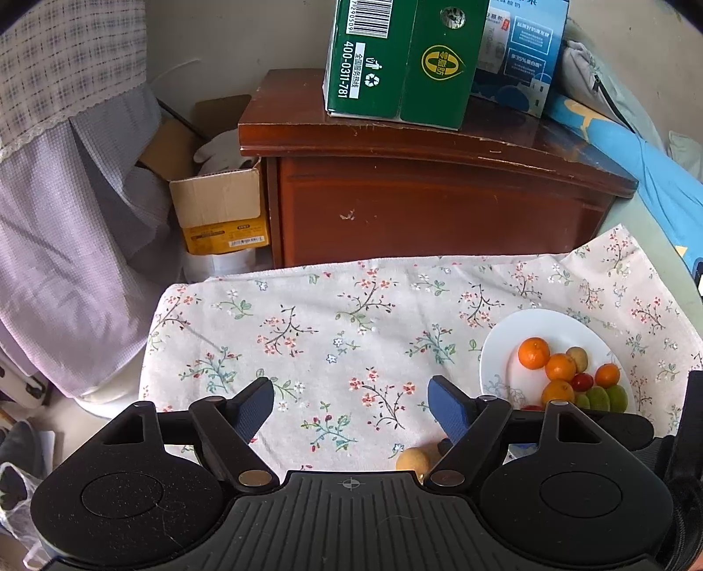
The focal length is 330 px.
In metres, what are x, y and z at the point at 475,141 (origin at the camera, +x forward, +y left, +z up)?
(0.248, -0.107, 0.142)

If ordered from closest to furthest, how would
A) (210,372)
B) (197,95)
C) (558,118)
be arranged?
(210,372), (558,118), (197,95)

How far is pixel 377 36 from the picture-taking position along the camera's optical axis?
18.1 centimetres

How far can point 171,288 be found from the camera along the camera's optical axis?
1.032ft

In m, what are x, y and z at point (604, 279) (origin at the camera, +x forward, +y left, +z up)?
(0.373, -0.365, 0.036)

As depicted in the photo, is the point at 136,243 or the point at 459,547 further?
the point at 136,243

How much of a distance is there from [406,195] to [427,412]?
0.20 metres

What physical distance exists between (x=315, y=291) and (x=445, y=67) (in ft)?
0.80

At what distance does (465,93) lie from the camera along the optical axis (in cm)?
21.7

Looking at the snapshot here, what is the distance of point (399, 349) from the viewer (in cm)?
29.5

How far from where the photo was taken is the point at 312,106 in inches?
10.08

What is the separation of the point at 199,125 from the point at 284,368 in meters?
0.56

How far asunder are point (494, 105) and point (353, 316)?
0.40 m

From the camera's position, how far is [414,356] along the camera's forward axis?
29.1 centimetres

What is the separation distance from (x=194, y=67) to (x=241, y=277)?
0.49 metres

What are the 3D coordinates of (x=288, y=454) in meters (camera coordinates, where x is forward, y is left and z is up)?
(0.225, 0.048, -0.113)

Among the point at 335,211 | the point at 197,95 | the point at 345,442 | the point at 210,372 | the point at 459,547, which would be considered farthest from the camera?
the point at 197,95

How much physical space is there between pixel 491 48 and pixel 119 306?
675 mm

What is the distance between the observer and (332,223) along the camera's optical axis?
0.32m

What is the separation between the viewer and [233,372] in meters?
0.27

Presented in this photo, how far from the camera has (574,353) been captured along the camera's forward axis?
27.7 centimetres

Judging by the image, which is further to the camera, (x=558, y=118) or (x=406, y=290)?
(x=558, y=118)

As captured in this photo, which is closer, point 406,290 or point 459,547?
point 459,547
